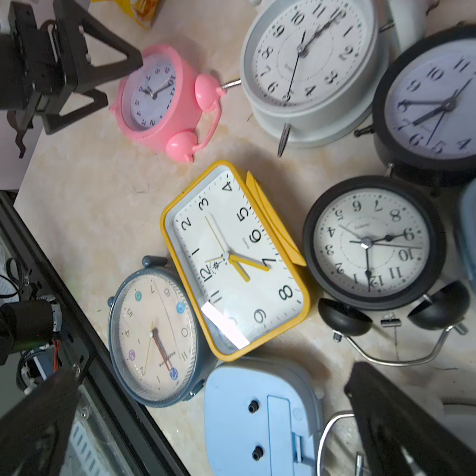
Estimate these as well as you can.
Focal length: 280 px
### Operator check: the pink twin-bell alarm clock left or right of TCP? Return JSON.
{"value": "left"}

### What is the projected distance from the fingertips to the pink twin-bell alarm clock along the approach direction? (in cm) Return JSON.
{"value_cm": 27.8}

